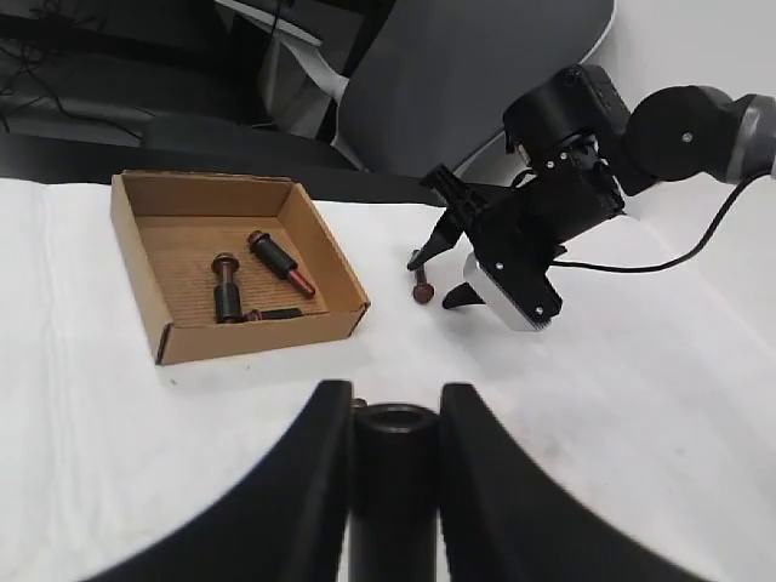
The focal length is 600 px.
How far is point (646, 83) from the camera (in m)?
0.898
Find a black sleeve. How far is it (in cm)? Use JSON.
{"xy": [394, 497], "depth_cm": 10.5}
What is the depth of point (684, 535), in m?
0.466
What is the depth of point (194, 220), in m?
0.504
